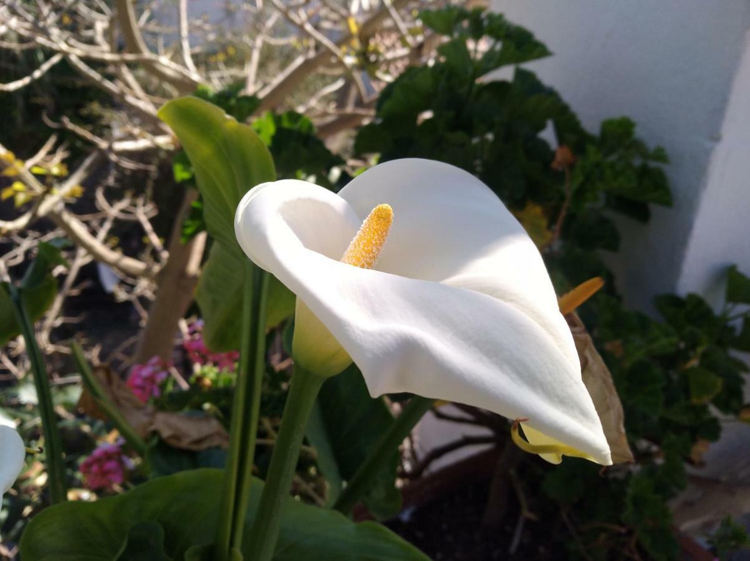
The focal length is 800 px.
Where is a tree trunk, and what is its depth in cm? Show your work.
Position in the image: (172, 290)
Opposite edges: (143, 362), (196, 191)
Span in the image = √((196 − 143)² + (362 − 191)²) = 179 px
Physical span ≈ 19.0 cm
Distance from the camera = focal length × physical span / span in the image = 800 × 19.0 / 179 = 84.9 cm
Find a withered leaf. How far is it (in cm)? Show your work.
Position in the image: (601, 391)
Opposite edges: (573, 312), (625, 462)
Span in the image = √((625 − 573)² + (462 − 312)²) = 159 px
Physical span ≈ 7.0 cm
Distance from the camera = focal length × physical span / span in the image = 800 × 7.0 / 159 = 35.2 cm
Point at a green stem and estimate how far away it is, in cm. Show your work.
Position in the image: (252, 405)
Opposite edges: (239, 549), (263, 272)
Span in the image = √((263 − 239)² + (549 − 272)²) = 278 px
Physical span ≈ 12.2 cm
Distance from the camera = focal length × physical span / span in the image = 800 × 12.2 / 278 = 35.1 cm
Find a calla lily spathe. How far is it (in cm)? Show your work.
Position in the image: (427, 294)
Opposite edges: (253, 189), (606, 444)
Span in the image = √((606 − 253)² + (444 − 189)²) = 435 px
Physical span ≈ 13.0 cm
Distance from the camera = focal length × physical span / span in the image = 800 × 13.0 / 435 = 23.9 cm
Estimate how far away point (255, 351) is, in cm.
35.9
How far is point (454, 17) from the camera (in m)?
0.530
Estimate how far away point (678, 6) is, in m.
0.531
